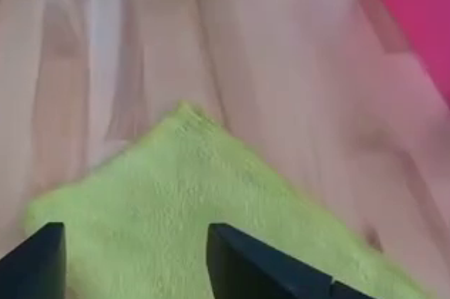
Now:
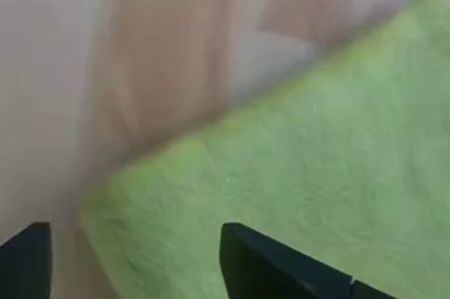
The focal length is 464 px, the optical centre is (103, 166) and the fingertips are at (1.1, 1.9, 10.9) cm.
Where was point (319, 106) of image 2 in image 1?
[133, 164]
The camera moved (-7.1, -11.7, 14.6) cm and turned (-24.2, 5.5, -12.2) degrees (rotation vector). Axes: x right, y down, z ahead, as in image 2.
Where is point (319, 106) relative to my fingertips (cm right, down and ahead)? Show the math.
Match in image 1: (133, 164)
Lens distortion: small
With the camera's turn undone = (133, 164) rotated by (24.2, -5.5, 12.2) degrees = (111, -41)
Parallax in x = 111 - 319 = -208 px
Pixels from centre = 111 - 103 = 8 px
Depth = (focal length × move right - pixels from centre × move ahead) / parallax = (464 × (-7.1) - 8 × 14.6) / (-208) = (-3294.4 - 116.8) / (-208) = -3411.2 / (-208) = 16.4 cm
Right of the camera = (x - centre x) × depth / focal length = (319 - 103) × 16.4 / 464 = 7.6 cm
Down from the camera = (y - centre y) × depth / focal length = (106 - 166) × 16.4 / 464 = -2.1 cm
Offset = (right, down, depth) - fingertips = (7.6, -2.1, 16.4) - (1.1, 1.9, 10.9) = (6.5, -4.0, 5.5) cm
Would closing now pinch that exact spot? no
